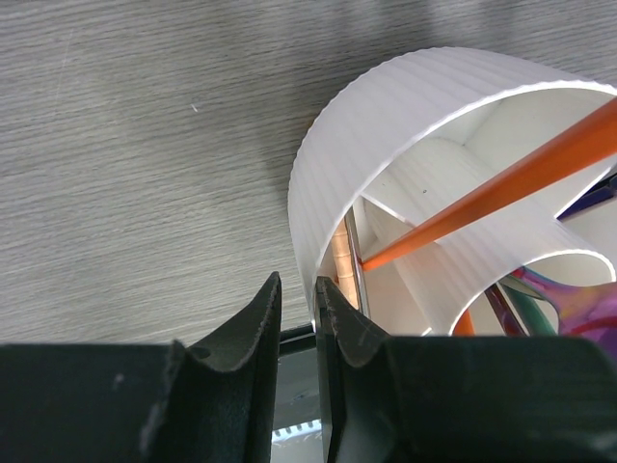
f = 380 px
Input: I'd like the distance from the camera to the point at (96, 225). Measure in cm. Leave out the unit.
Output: 20.9
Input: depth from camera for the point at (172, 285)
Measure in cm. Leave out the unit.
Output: 24.4
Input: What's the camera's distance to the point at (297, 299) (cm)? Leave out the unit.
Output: 27.2
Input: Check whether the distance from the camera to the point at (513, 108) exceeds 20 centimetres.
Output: No.
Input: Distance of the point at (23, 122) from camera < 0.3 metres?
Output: Yes.
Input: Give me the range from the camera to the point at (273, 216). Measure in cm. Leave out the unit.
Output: 22.8
